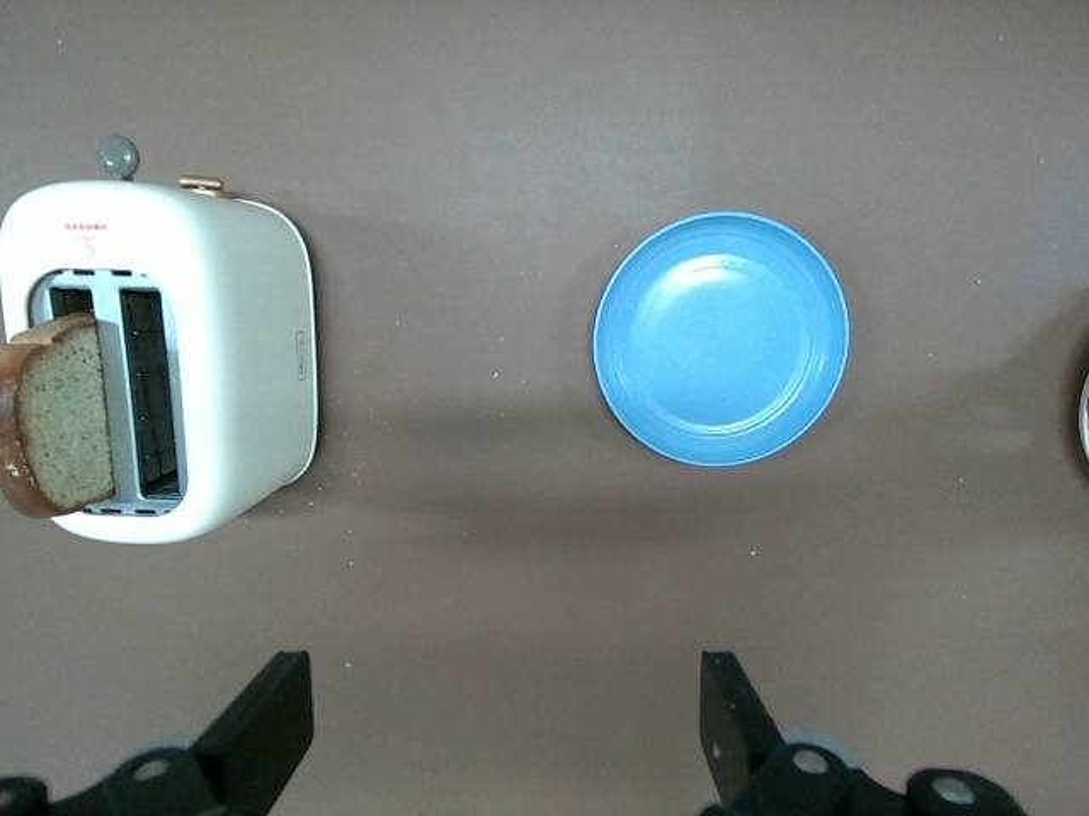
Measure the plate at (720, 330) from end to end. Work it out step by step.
Actual size ≈ 19.8 cm
Opposite edges: (594, 339), (848, 339)
Size in pixels = 848 - 594 = 254 px
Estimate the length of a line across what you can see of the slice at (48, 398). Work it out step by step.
Actual size ≈ 10.5 cm
Opposite edges: (41, 324), (60, 513)
Size in pixels = sqrt((60 - 41)^2 + (513 - 324)^2) = 190 px
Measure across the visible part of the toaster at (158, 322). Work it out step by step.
Actual size ≈ 21.4 cm
Opposite edges: (147, 183), (177, 539)
Size in pixels = sqrt((177 - 147)^2 + (539 - 183)^2) = 357 px
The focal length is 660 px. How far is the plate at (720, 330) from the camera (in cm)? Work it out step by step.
Distance = focal length * actual size / size in pixels = 660 * 19.8 / 254 = 51.4 cm
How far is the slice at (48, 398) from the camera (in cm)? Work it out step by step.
Distance = focal length * actual size / size in pixels = 660 * 10.5 / 190 = 36.5 cm
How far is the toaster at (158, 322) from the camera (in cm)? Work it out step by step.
Distance = focal length * actual size / size in pixels = 660 * 21.4 / 357 = 39.6 cm
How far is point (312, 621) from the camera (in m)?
0.599
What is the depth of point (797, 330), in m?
0.525
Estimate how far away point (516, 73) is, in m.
0.503
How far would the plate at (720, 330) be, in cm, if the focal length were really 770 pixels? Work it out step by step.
Distance = focal length * actual size / size in pixels = 770 * 19.8 / 254 = 60.0 cm
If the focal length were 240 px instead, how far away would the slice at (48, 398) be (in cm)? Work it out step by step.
Distance = focal length * actual size / size in pixels = 240 * 10.5 / 190 = 13.3 cm
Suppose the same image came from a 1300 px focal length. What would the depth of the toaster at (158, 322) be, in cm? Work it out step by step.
Distance = focal length * actual size / size in pixels = 1300 * 21.4 / 357 = 77.9 cm
